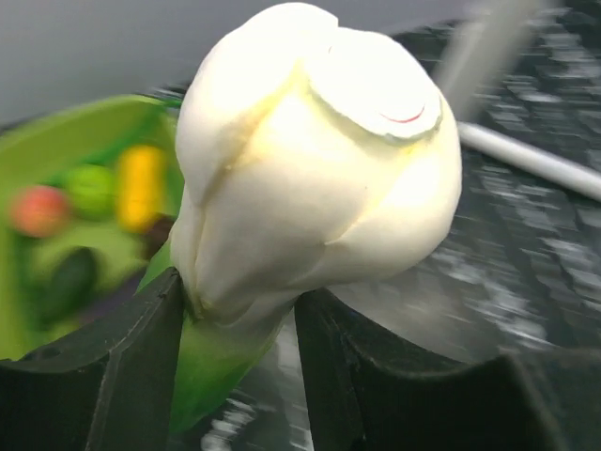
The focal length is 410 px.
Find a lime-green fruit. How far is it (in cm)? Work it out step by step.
Location: (89, 178)
Edge pixels: (88, 164), (88, 218)
Size in pixels = 218 - 164 = 54 px
Actual size ≈ 6.6 cm
Depth = focal length × actual size / size in pixels = 410 × 6.6 / 54 = 50.1 cm
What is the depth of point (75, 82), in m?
0.569
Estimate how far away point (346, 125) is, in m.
0.070
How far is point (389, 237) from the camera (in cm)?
7.5
